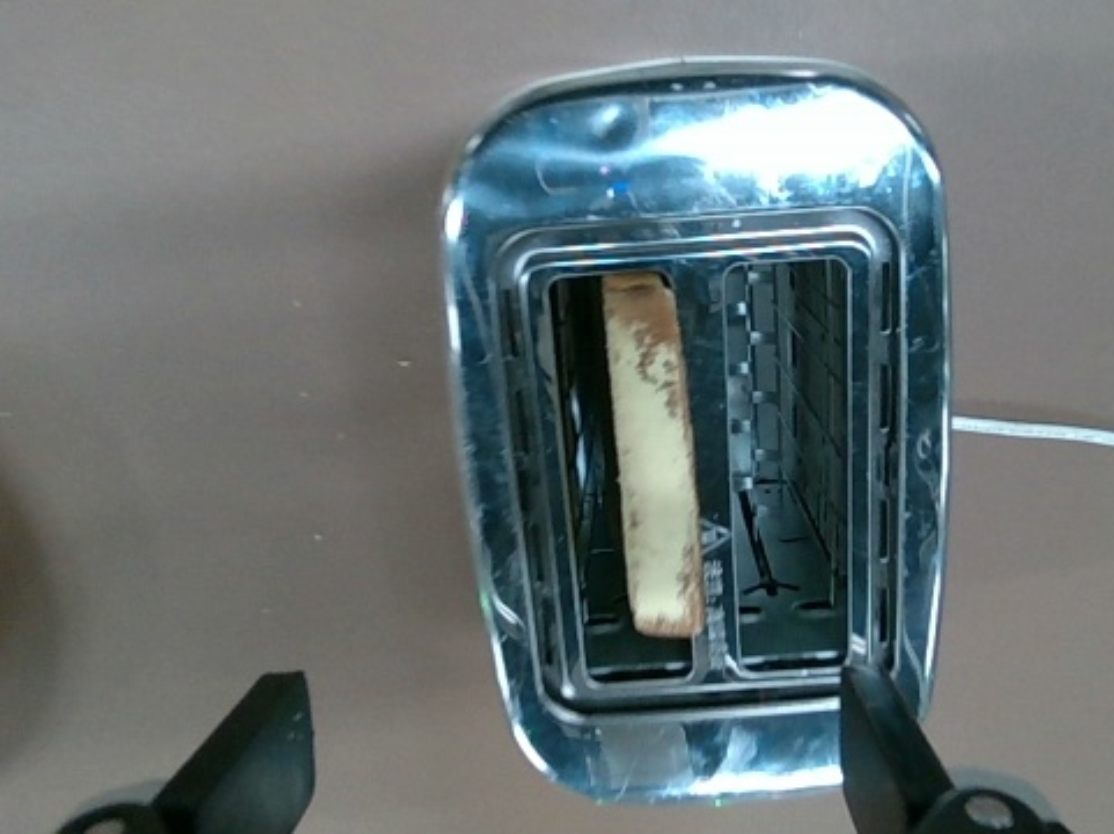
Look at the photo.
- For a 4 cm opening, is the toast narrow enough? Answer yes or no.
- Yes
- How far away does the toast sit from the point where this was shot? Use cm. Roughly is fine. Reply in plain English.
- The z-distance from the camera to the toast is 28 cm.
